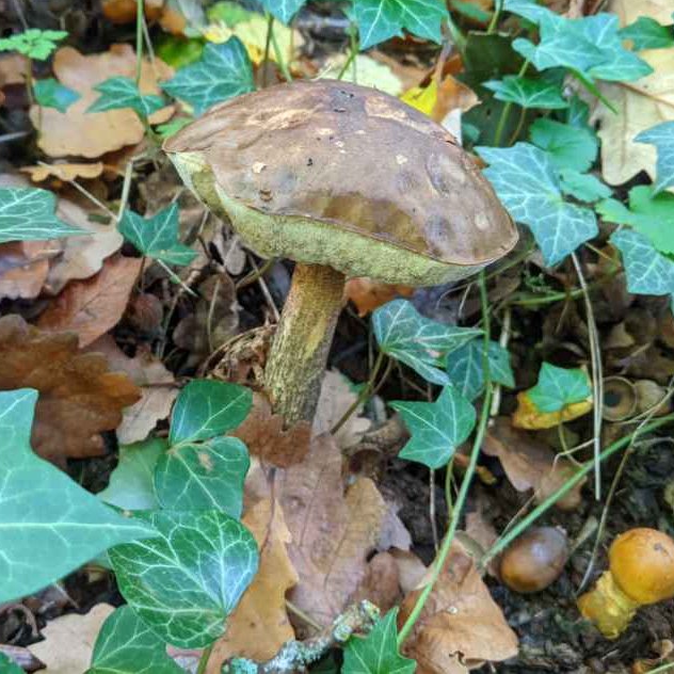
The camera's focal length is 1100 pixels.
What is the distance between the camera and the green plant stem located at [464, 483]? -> 0.338m
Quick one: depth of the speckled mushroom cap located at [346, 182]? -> 0.271m
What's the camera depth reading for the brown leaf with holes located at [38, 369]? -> 0.325m
